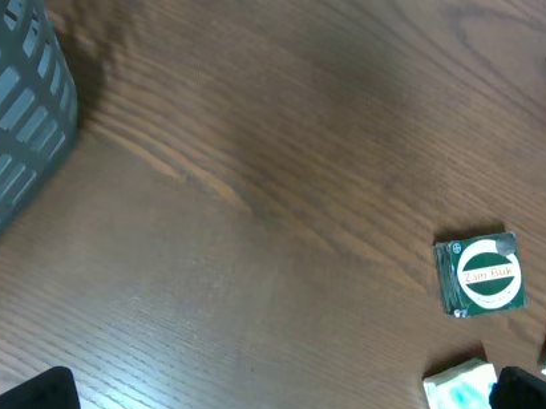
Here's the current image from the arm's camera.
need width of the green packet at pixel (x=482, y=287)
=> Roughly 6.3 cm.
